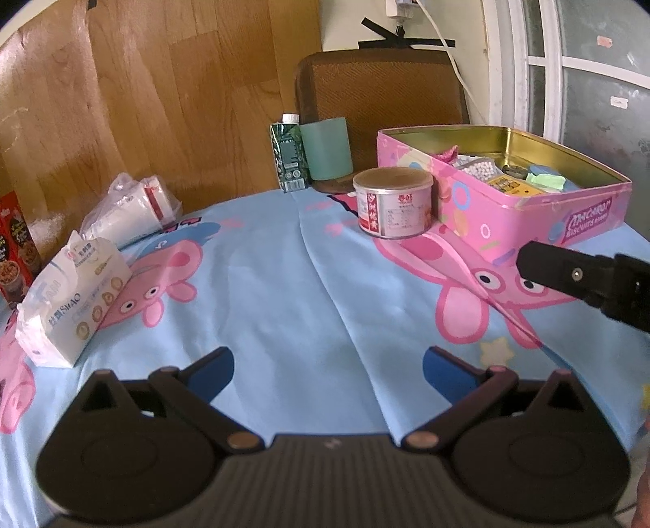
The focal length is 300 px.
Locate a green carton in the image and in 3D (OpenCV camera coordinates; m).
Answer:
[287, 156], at (-0.071, -0.184, 0.440)

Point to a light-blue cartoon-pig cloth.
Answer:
[309, 284]

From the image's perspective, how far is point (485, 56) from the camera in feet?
1.60

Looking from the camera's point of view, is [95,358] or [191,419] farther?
[95,358]

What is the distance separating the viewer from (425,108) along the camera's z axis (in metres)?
0.50

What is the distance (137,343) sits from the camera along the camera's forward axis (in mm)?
206

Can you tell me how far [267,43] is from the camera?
0.38 meters

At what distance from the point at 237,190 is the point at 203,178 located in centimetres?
6.6

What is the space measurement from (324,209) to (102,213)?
0.33 metres

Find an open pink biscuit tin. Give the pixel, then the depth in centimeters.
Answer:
(528,219), 20.3 centimeters

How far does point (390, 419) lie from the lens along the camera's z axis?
14.2cm

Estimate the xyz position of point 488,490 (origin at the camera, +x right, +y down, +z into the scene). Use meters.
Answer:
(0.028, 0.039, 0.038)

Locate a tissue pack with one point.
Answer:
(71, 300)

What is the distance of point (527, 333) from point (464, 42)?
637 millimetres

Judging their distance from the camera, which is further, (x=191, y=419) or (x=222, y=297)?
(x=222, y=297)

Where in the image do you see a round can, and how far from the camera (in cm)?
(392, 202), 26.4 cm

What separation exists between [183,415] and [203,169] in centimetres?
50.0

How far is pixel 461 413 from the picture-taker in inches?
2.55

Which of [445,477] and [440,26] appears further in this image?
[440,26]

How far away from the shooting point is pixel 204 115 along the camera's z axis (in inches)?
16.56

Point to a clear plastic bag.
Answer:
(130,210)

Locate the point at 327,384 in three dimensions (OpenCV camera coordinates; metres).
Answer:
(-0.003, 0.064, 0.165)

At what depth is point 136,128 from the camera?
38.9cm
